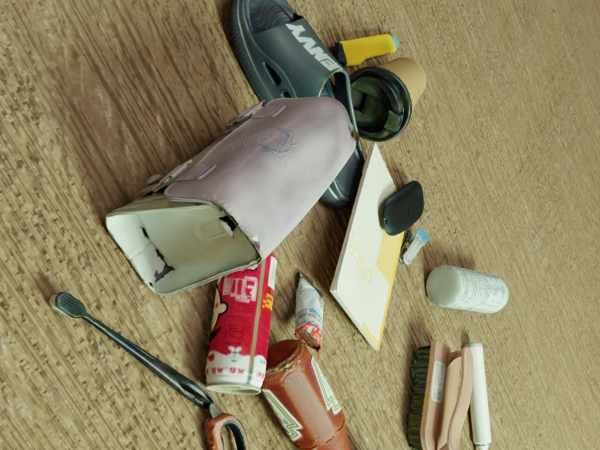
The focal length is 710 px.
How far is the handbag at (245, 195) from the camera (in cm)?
62.2
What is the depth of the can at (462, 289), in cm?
100.7
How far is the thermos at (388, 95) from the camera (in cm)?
89.8
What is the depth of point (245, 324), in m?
0.63
